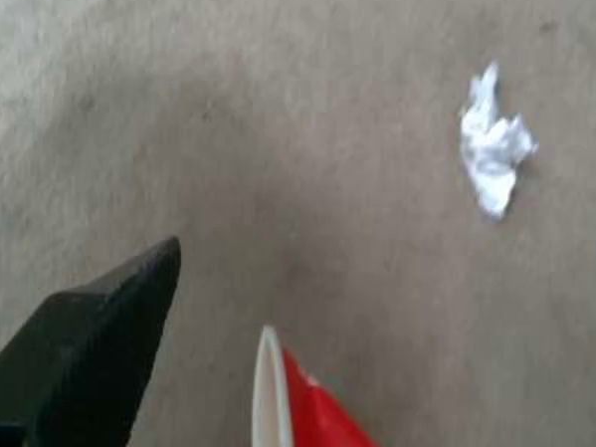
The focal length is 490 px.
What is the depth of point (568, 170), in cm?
33.1
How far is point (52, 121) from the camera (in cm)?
36.5
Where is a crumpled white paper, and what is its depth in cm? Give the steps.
Pixel: (494, 144)
Endpoints: (461, 158), (525, 125)
Size in the image = √((525 − 461)² + (158 − 125)²) = 72 px
Actual size ≈ 4.8 cm
Distance = focal length × actual size ÷ size in the image = 490 × 4.8 ÷ 72 = 32.7 cm
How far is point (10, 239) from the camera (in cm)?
33.8
